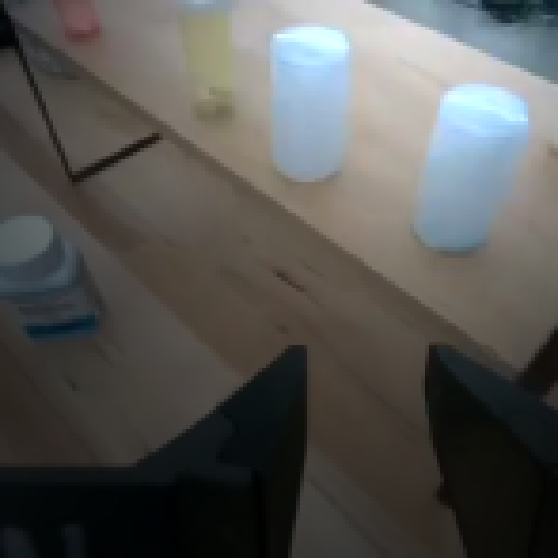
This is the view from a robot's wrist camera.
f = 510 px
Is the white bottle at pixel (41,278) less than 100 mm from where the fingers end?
no
